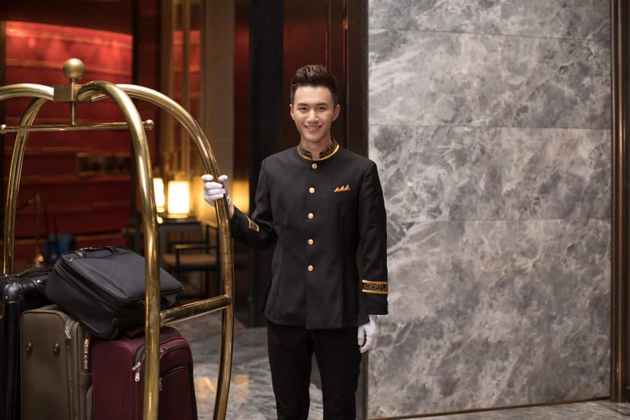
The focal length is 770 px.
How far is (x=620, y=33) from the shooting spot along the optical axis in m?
4.11

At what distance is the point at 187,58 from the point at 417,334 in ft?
17.8

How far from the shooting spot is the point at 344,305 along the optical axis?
2.50 meters

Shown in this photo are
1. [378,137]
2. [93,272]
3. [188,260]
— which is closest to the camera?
[93,272]

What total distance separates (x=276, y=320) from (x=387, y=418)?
62.7 inches

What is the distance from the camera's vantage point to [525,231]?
4051 millimetres

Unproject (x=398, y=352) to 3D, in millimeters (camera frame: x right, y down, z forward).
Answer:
(417, 714, 3873)

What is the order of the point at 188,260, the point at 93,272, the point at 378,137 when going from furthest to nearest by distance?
1. the point at 188,260
2. the point at 378,137
3. the point at 93,272

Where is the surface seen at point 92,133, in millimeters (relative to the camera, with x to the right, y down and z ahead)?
(-2428, -833, 8453)

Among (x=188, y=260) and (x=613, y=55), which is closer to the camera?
(x=613, y=55)

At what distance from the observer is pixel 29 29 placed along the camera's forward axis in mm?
7973

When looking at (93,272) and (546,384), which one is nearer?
(93,272)

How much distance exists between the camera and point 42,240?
815 centimetres

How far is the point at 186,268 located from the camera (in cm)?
682

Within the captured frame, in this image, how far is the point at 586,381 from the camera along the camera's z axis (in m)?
4.21

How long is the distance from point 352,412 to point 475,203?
170cm

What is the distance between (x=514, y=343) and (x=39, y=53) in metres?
6.04

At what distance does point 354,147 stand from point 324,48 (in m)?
0.72

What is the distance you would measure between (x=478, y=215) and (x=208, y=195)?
6.63 ft

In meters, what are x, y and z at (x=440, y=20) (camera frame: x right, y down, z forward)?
(0.62, -0.95, 3.87)

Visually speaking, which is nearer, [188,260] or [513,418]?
[513,418]

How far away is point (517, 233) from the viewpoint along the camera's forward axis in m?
4.04

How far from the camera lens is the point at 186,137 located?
8398 millimetres
